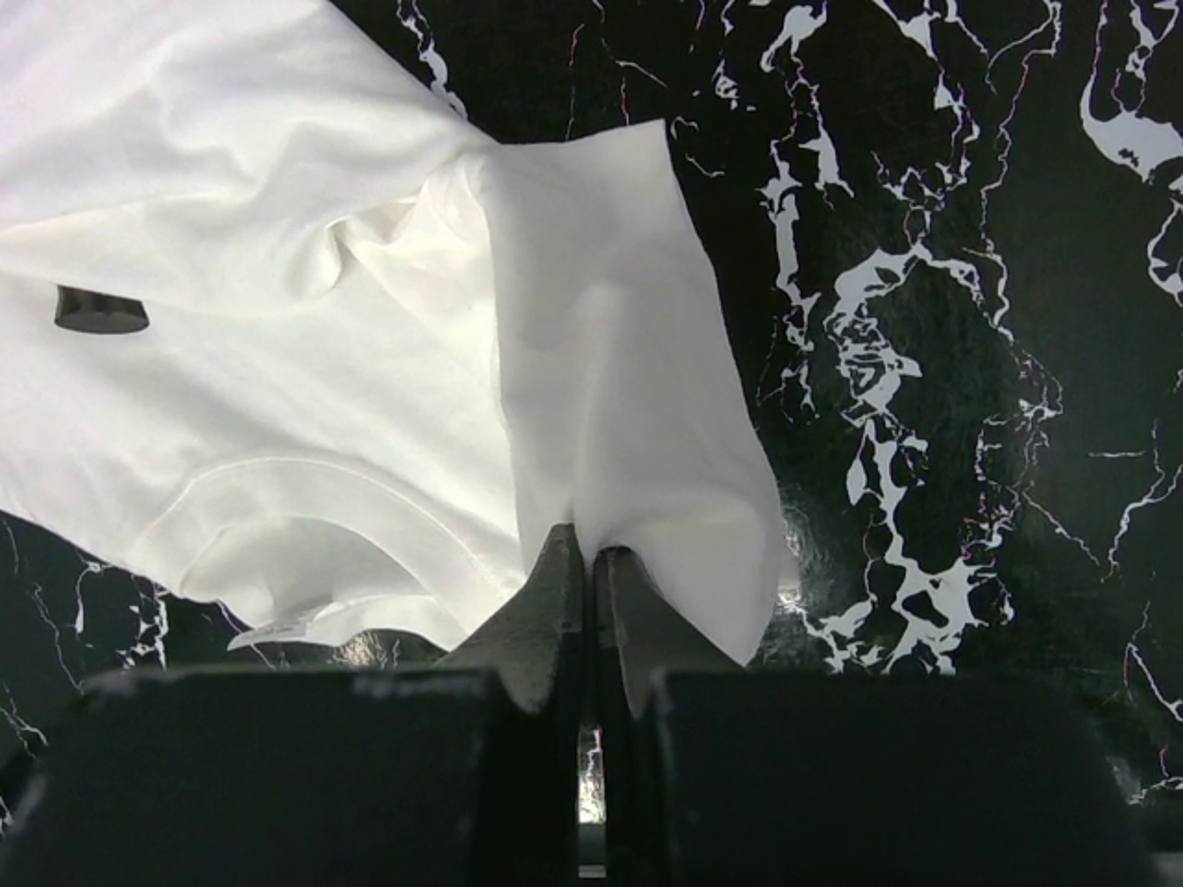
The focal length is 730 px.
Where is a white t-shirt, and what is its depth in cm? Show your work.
Pixel: (433, 342)
Opposite edges: (390, 61), (390, 627)
Size in the image = 627 − 61 = 566 px
True size ≈ 20.3 cm
Depth = focal length × true size ÷ size in the image = 730 × 20.3 ÷ 566 = 26.2 cm
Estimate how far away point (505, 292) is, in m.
0.193
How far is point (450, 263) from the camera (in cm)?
23.3
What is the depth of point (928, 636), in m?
0.261
